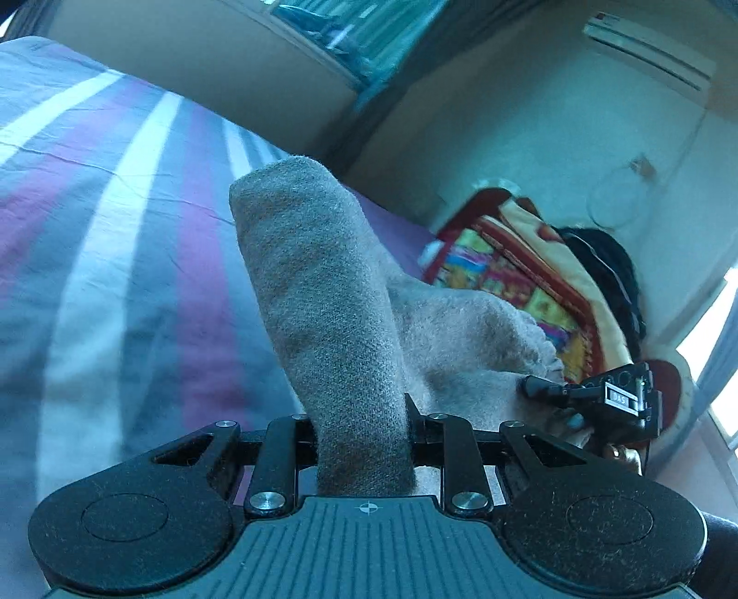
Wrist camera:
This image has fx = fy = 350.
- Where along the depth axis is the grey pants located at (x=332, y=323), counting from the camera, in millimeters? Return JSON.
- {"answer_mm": 116}
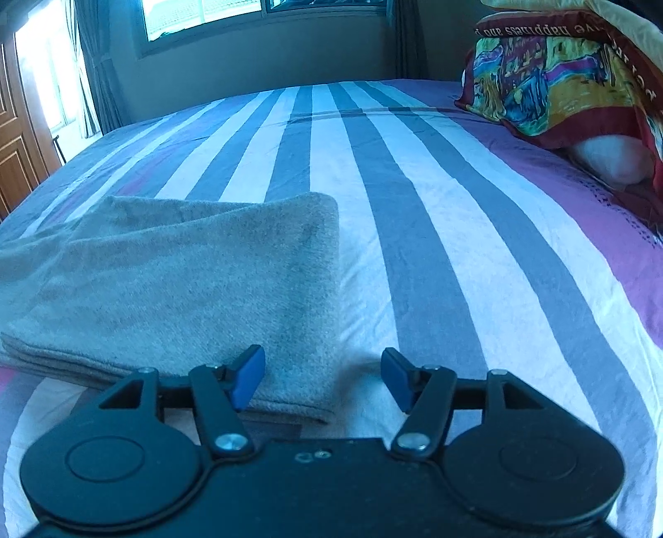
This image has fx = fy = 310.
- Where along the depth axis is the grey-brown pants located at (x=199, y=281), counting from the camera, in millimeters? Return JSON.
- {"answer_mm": 173}
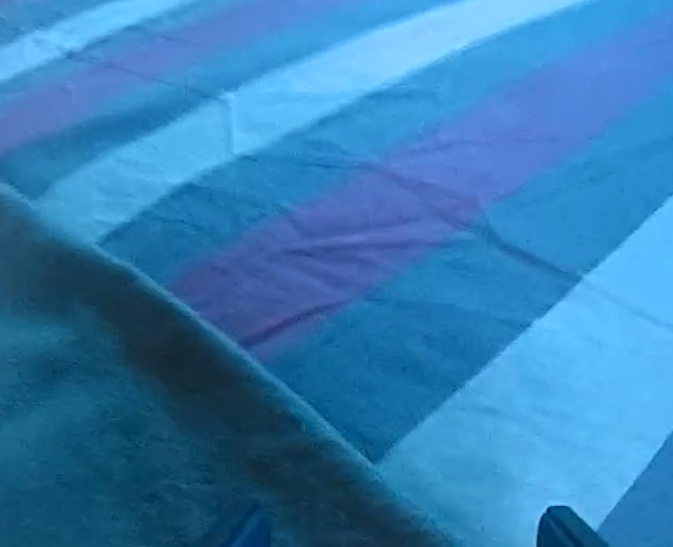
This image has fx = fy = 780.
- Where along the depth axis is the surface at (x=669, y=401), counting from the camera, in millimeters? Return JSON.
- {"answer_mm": 236}
